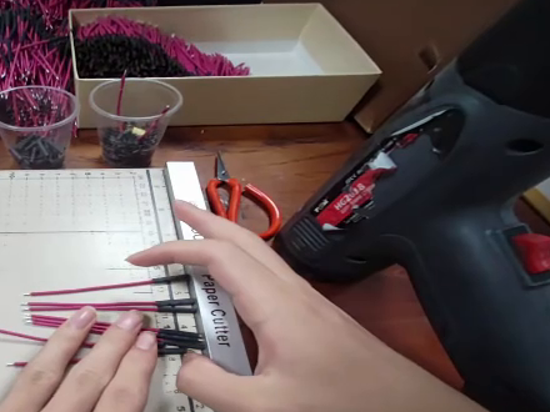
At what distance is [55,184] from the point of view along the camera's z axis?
234mm

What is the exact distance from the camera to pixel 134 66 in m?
0.38

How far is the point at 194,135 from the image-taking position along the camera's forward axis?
15.35 inches

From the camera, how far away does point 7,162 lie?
0.973 feet

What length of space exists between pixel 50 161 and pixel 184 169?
107mm

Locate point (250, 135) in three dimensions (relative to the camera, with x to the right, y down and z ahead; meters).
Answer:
(-0.024, -0.081, 0.411)

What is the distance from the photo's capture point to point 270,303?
15.2 centimetres

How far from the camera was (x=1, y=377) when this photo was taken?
129mm

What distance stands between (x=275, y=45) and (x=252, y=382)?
0.50 m

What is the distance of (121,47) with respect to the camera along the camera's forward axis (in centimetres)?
37.1

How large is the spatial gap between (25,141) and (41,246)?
14.7 cm

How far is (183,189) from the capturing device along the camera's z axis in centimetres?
25.5

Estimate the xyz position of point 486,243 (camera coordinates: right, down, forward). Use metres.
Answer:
(0.084, 0.027, 0.230)

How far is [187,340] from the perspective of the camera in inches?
7.01

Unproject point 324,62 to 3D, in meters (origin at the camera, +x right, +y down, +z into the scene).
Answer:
(0.031, -0.169, 0.493)
